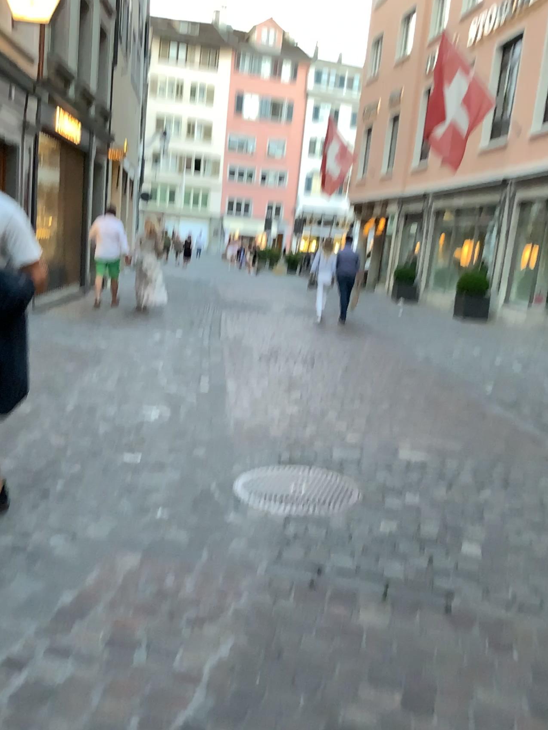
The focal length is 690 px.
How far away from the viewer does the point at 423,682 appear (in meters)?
2.17

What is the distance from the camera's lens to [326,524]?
3132 millimetres

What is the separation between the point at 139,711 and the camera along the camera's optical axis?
1895 mm

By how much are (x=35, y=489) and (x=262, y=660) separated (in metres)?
1.58

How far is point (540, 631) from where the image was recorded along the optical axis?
240 cm

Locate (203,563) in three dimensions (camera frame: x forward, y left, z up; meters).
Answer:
(2.81, 0.29, -0.82)

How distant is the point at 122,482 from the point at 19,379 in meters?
1.03

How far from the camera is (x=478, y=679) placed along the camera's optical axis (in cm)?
222

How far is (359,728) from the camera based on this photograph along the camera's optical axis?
1.96m

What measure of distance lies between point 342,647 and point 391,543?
28.3 inches

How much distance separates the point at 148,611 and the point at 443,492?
177cm

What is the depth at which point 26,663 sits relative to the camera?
6.87 ft

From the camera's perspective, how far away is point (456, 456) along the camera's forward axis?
13.7 ft

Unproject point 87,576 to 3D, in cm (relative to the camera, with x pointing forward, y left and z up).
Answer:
(264, 72, -82)

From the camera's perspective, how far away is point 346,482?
3.60 m

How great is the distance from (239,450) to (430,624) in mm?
1853

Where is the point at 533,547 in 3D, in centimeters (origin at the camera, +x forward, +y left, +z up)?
(300, -113, -80)
